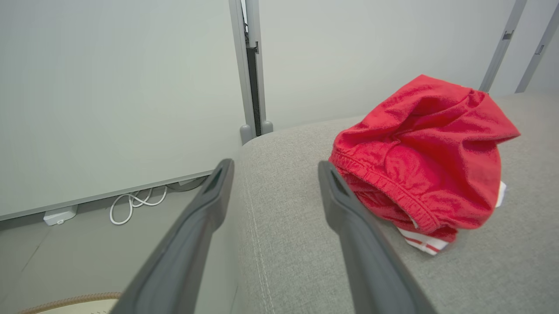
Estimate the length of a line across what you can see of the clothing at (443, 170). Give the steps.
True size ~ 15.4 cm
Endpoints: (385, 99), (485, 222)
Apparent size = sqrt((485 - 385)**2 + (222 - 99)**2) = 159 px
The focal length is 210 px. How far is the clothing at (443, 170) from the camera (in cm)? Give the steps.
Depth = focal length * true size / apparent size = 210 * 15.4 / 159 = 20.3 cm
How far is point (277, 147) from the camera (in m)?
0.409
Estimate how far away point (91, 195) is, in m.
0.713
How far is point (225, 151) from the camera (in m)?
0.780
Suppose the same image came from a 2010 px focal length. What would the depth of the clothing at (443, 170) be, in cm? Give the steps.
Depth = focal length * true size / apparent size = 2010 * 15.4 / 159 = 194.7 cm
